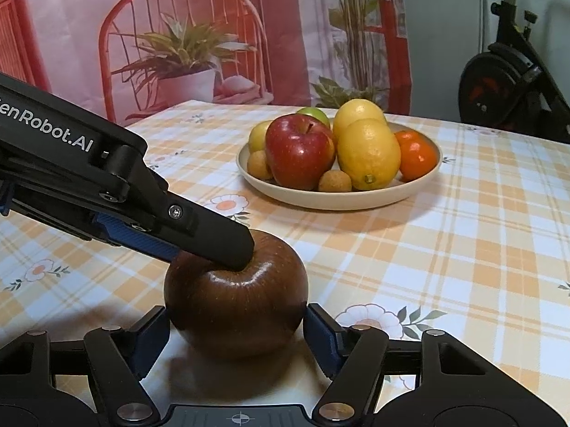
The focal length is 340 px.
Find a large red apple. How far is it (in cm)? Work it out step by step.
Location: (299, 145)
Endpoints: (265, 152), (335, 152)
Apparent size = 335 - 265 = 70 px
Real size: about 5.5 cm
Distance = focal length * real size / apparent size = 340 * 5.5 / 70 = 26.7 cm
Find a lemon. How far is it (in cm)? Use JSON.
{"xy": [368, 149], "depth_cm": 24.1}
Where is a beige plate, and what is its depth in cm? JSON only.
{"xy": [324, 201], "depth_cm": 23.8}
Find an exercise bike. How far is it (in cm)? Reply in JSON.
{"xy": [503, 83], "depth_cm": 87.7}
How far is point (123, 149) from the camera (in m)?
0.092
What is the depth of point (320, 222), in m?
0.252
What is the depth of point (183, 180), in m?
0.361
